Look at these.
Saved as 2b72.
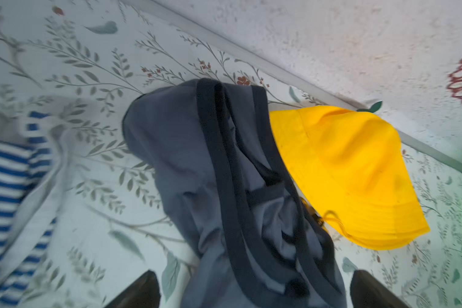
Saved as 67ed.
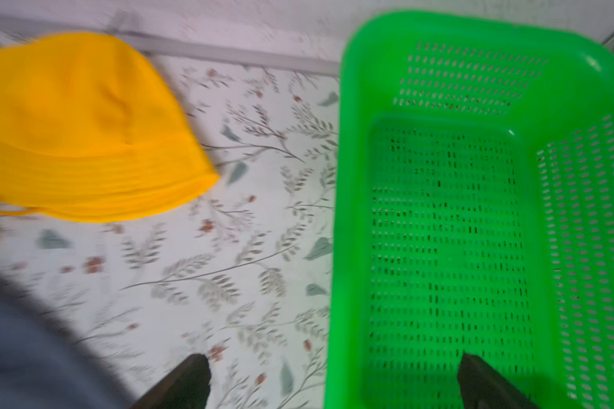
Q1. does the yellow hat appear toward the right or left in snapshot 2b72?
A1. right

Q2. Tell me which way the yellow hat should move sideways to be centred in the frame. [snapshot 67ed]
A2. right

